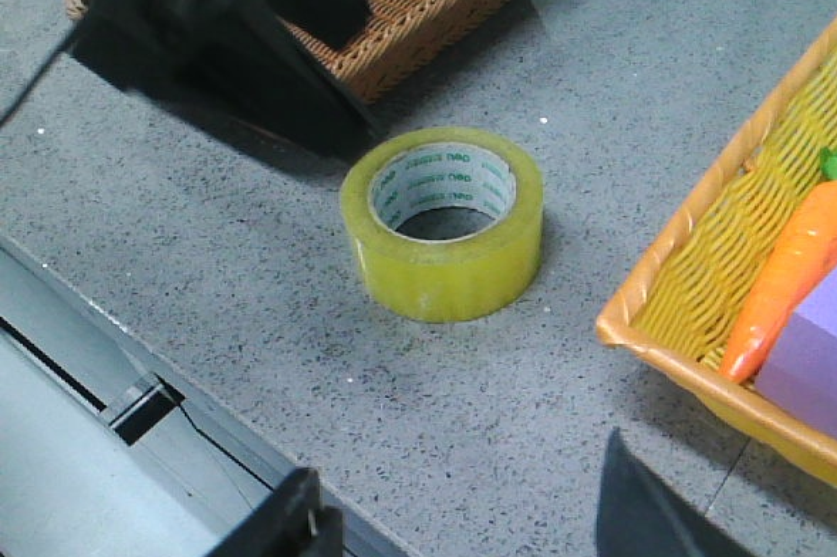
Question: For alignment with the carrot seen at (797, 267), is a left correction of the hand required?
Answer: no

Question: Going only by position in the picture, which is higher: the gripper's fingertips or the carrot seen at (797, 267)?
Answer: The carrot seen at (797, 267) is higher in the picture.

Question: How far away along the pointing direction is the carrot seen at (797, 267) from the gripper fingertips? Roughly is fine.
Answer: Still 23 centimeters.

